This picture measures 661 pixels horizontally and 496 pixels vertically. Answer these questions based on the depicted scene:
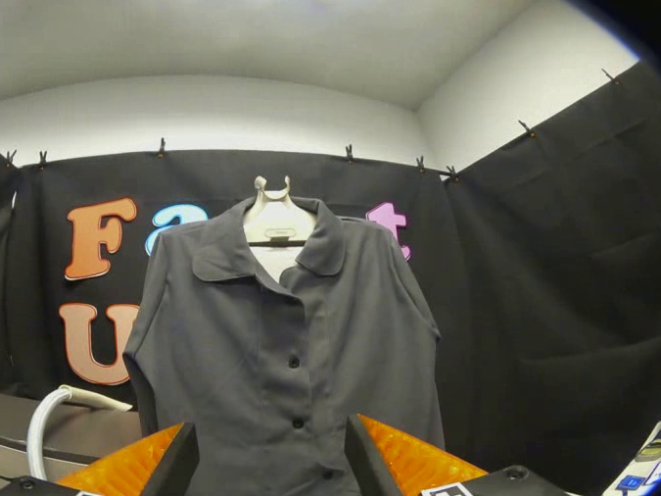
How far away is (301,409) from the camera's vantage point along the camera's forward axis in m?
0.399

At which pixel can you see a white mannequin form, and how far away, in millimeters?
(278, 222), 545 millimeters

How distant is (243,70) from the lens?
2.124 m

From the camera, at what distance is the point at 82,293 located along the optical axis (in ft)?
2.972

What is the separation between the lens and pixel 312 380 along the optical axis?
422mm

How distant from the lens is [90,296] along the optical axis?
0.914 metres

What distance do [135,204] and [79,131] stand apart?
1290 millimetres

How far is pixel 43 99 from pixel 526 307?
11.557 feet

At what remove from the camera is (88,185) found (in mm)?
1043

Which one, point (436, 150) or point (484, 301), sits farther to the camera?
point (436, 150)

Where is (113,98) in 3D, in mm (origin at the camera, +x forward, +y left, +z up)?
(1743, 1498, 1378)

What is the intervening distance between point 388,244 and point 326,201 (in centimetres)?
77.8

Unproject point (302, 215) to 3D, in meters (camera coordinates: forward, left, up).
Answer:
(0.572, 0.049, 0.068)

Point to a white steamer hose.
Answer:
(37,432)

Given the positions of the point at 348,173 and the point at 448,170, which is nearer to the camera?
the point at 348,173

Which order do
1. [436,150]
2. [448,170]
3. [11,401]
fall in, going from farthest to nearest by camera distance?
[436,150] > [448,170] > [11,401]

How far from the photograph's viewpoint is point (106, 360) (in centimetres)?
86.6

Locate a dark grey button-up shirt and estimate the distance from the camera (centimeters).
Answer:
(282, 359), 42.8 centimeters

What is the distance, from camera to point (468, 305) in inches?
53.34

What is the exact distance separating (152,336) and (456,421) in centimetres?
133.7
